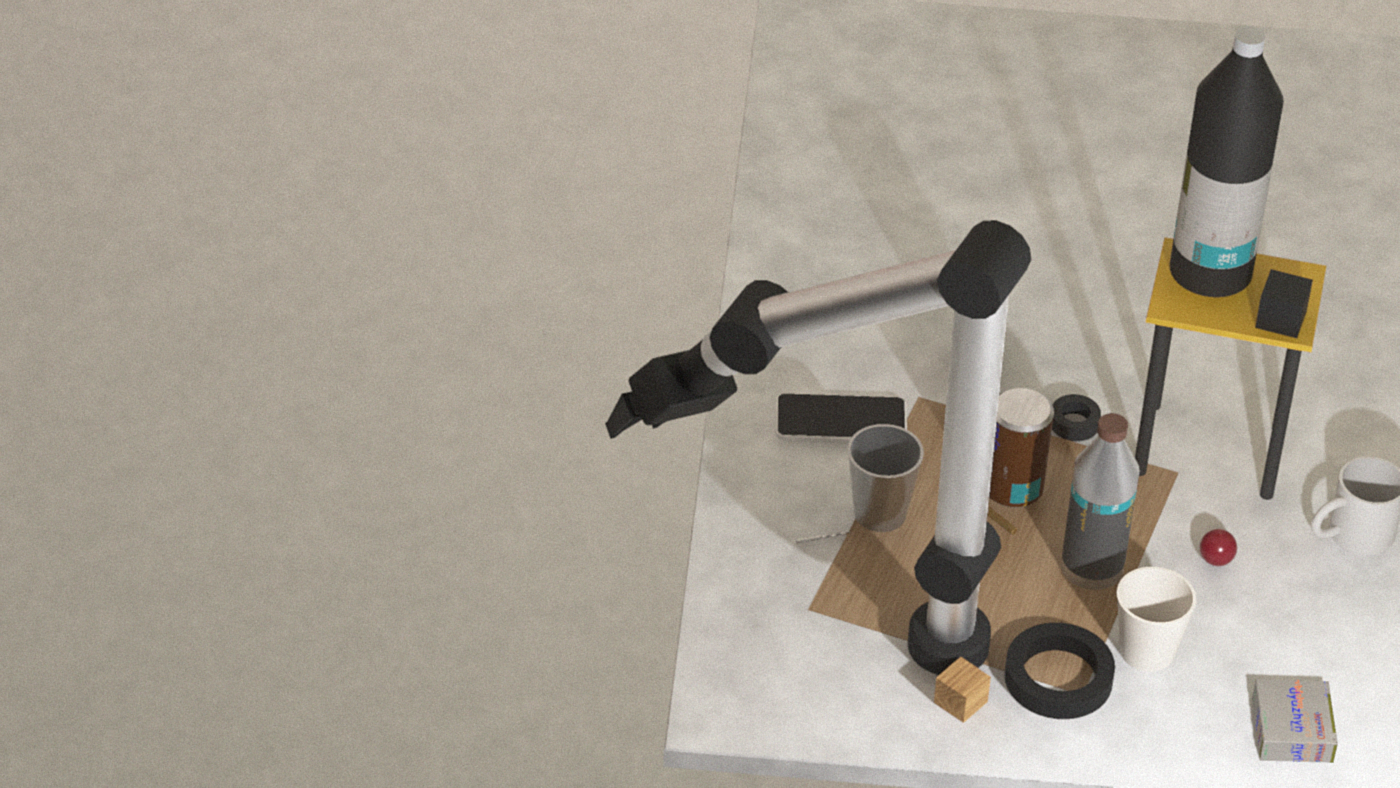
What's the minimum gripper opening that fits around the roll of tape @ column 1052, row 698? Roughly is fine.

About 11 cm.

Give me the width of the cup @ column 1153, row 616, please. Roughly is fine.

About 7 cm.

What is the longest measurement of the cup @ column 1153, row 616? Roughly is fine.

About 11 cm.

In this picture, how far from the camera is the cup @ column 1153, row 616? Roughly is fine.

About 359 cm.

